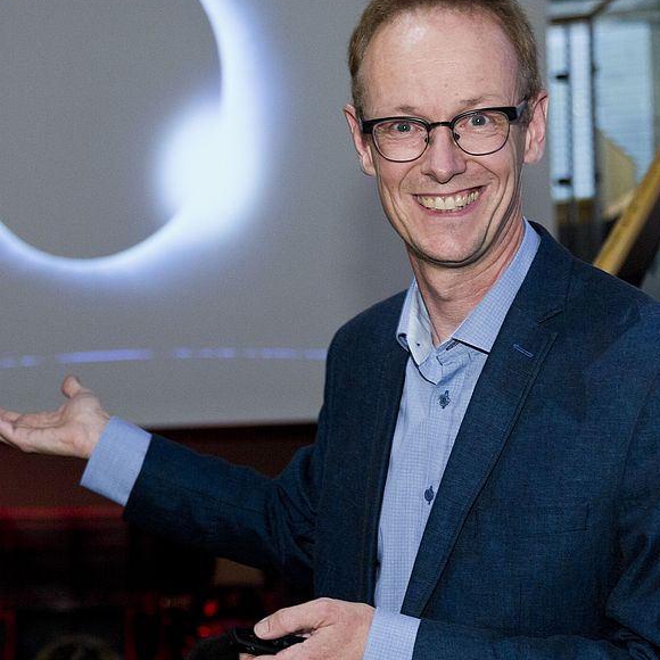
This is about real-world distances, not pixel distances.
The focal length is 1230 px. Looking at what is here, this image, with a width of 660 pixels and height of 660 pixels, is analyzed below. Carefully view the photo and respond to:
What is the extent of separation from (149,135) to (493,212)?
2.79 meters

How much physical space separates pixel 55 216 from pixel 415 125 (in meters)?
2.87

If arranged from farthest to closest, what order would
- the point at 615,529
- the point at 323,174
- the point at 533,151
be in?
the point at 323,174 → the point at 533,151 → the point at 615,529

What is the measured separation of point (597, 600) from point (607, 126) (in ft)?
15.0

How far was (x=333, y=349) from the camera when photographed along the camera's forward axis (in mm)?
1778

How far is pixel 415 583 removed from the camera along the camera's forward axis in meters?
1.38

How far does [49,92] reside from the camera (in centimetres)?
413

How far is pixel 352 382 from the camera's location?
1.67 m

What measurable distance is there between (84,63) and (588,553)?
3212 millimetres

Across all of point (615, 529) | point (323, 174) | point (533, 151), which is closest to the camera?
point (615, 529)

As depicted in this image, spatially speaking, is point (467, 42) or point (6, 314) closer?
point (467, 42)

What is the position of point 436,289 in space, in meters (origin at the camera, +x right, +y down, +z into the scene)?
(0.13, -0.05, 1.50)

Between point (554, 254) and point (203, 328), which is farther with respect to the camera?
point (203, 328)

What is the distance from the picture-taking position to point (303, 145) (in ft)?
12.9

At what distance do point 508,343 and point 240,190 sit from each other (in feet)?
8.83

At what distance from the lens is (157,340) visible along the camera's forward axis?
4.04m

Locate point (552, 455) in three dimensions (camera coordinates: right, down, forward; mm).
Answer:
(241, 136, 1342)

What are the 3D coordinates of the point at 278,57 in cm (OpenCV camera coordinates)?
(-17, -88, 396)

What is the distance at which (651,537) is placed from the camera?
1255 mm

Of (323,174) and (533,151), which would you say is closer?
(533,151)

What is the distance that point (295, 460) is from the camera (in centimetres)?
178

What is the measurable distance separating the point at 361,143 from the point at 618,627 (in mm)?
654

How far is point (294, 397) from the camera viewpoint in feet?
13.0
